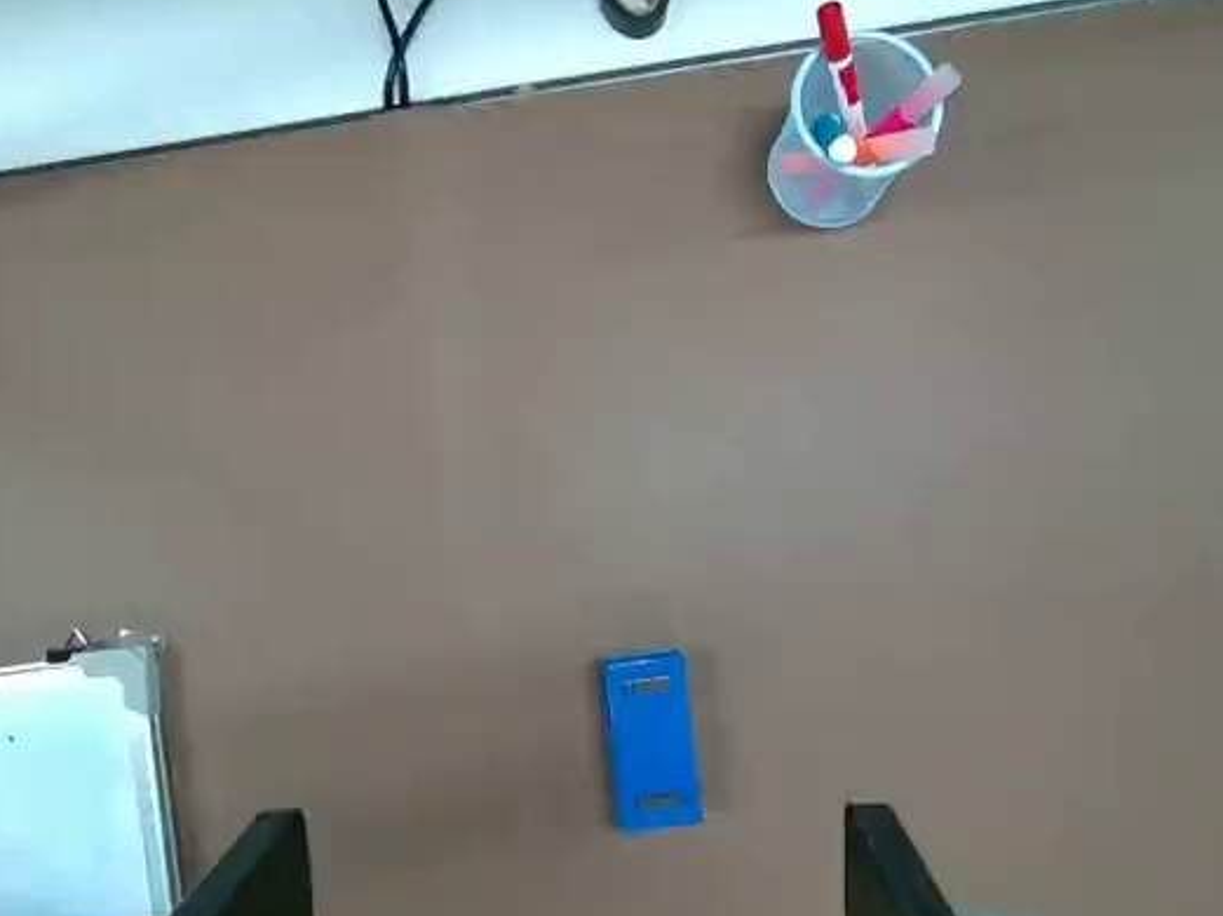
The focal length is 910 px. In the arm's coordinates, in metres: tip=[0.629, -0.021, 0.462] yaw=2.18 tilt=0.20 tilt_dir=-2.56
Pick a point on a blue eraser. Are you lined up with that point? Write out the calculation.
Blue eraser: at (649, 712)
Where the gripper would land: (620, 628)
Gap right in the picture ≈ 0.018 m
Gap up in the picture ≈ -0.051 m
Picture right, in the arm's axes = (cos(yaw), sin(yaw)) = (cos(2.18), sin(2.18)) = (-0.572, 0.820)
Picture up, in the arm's axes = (-sin(yaw), cos(yaw)) = (-0.820, -0.572)
Move = gap right · picture right + gap up · picture up = 0.018 · (-0.572, 0.820) + (-0.051) · (-0.820, -0.572) = (0.032, 0.044) m
Goal = tip + move = (0.629, -0.021) + (0.032, 0.044) = (0.661, 0.023) m
Distance to move = √(0.032² + 0.044²) = 0.054 m
Lined up (within 0.02 m)? 0.054 ≥ 0.02, so no
